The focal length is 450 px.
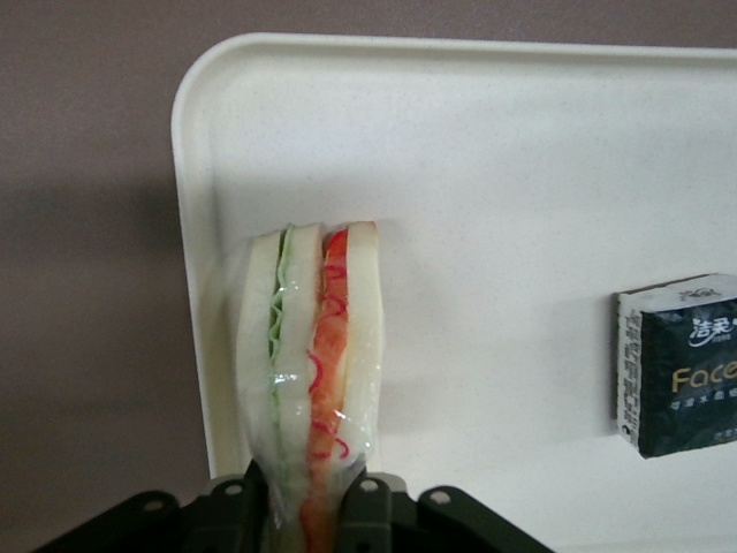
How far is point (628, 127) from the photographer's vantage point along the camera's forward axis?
184 millimetres

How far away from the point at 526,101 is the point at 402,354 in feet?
0.39

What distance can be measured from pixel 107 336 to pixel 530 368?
7.48 inches

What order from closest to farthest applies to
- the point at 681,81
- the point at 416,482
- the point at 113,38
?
the point at 113,38
the point at 681,81
the point at 416,482

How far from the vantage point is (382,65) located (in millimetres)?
169

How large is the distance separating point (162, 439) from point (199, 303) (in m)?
0.07

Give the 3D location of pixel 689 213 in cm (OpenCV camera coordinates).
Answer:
(14.1, -3.0, 19.6)

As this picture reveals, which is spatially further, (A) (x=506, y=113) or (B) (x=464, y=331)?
(B) (x=464, y=331)

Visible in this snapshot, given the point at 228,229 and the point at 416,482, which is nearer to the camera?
the point at 228,229

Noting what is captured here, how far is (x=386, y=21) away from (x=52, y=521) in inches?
10.56

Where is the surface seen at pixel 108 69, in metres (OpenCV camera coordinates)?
(-0.096, -0.078, 0.163)

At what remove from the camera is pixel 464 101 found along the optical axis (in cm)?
17.5

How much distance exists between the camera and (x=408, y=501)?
0.381ft

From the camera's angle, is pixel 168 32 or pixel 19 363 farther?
pixel 19 363

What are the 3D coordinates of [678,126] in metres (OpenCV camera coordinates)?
(0.128, -0.065, 0.185)

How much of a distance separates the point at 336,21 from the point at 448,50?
4.3 centimetres

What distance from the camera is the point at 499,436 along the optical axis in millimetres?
219

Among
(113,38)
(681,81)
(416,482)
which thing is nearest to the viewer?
(113,38)

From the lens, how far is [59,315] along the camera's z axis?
0.19 metres

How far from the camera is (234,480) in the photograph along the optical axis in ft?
0.39

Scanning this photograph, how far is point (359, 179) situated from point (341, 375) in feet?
0.28

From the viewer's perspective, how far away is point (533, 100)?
0.582 ft

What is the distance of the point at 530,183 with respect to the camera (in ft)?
0.61
